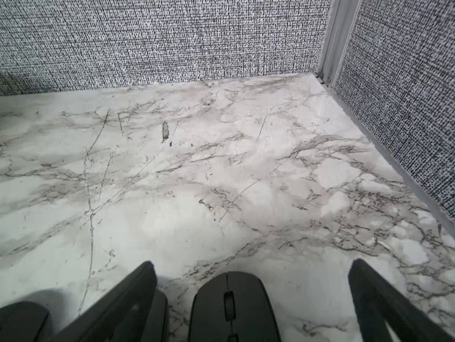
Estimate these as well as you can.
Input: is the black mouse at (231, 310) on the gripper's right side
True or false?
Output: false
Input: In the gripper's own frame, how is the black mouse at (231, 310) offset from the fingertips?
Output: 1.2 cm to the left, then 5.2 cm down, then 1.3 cm forward
